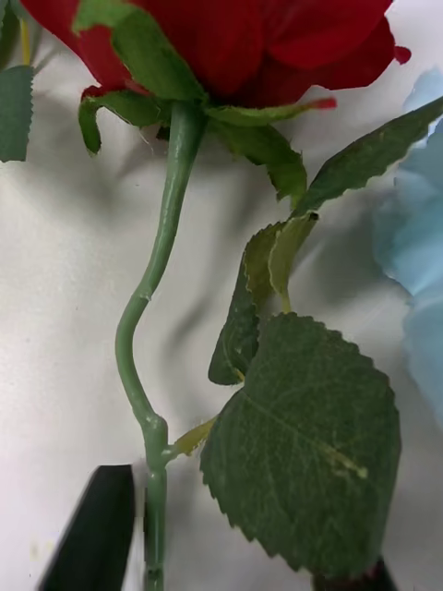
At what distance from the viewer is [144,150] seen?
0.119 meters

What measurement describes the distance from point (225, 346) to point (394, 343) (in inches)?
2.08

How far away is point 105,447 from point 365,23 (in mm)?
126

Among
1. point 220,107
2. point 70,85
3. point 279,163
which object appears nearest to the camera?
point 220,107

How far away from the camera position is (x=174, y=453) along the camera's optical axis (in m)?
0.091

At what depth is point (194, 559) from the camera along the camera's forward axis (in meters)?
0.108

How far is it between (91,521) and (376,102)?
5.40 inches

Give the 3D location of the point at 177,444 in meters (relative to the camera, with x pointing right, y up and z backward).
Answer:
(-0.011, -0.038, -0.091)

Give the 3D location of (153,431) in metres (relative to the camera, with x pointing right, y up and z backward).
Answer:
(-0.017, -0.035, -0.092)

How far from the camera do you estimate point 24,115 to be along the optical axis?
89mm

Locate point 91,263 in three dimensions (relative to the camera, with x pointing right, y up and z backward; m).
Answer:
(-0.042, 0.011, -0.118)

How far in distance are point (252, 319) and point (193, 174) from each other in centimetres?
5.7

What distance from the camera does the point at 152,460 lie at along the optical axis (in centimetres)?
9.4

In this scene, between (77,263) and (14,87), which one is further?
(77,263)

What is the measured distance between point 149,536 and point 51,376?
0.186 ft

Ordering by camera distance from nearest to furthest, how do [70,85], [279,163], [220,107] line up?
[220,107], [279,163], [70,85]

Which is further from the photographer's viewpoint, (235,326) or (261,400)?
(235,326)

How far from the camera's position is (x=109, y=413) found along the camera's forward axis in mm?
114

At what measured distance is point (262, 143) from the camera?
0.097 metres

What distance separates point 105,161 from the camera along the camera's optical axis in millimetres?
120

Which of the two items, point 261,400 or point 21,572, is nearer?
point 261,400

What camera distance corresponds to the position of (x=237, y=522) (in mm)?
51

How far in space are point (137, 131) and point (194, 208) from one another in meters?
0.033
